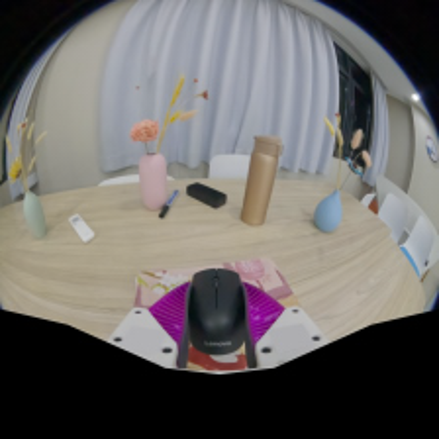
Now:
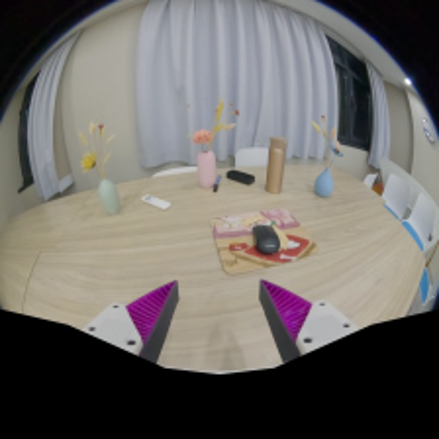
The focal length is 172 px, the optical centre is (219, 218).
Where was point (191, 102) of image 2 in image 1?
[160, 93]
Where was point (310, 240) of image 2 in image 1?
hidden
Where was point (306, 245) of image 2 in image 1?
hidden
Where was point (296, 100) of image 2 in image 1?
[292, 102]
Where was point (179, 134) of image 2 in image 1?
hidden
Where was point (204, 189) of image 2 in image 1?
[149, 211]
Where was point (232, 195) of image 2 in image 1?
[186, 225]
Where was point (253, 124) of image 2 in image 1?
[237, 126]
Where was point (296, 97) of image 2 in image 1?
[293, 98]
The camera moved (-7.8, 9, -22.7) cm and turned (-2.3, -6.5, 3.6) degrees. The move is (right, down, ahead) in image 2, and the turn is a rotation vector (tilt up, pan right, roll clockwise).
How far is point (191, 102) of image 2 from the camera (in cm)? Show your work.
In image 1: (160, 93)
Lens distortion: too large to triangulate
Depth by eye ≈ 84.3 cm
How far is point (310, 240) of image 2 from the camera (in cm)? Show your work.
In image 1: hidden, so can't triangulate
Depth by eye ≈ 41.9 cm
